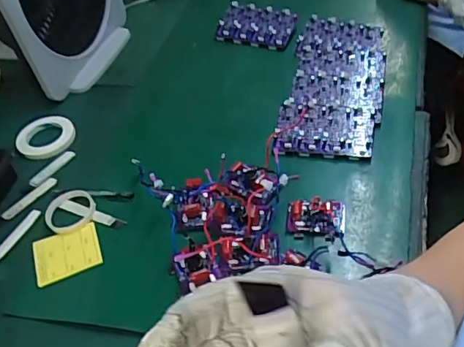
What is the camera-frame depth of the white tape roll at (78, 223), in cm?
90.7
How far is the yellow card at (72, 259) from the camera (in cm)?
86.0
